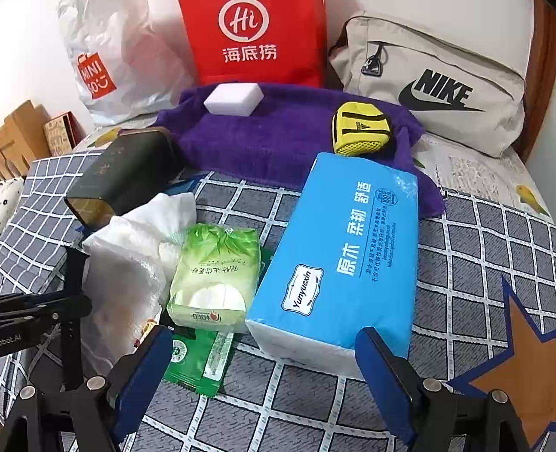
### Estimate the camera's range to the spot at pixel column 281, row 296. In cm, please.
Its depth is about 13.3 cm.

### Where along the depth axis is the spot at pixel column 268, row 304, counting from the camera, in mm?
About 131 mm.

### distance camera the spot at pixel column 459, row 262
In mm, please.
About 196 mm.

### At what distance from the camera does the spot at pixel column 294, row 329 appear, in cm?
Around 12.0 cm.

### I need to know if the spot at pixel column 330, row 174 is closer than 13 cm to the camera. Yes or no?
No.

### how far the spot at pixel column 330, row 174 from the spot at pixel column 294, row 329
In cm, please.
It comes to 11.9 cm.

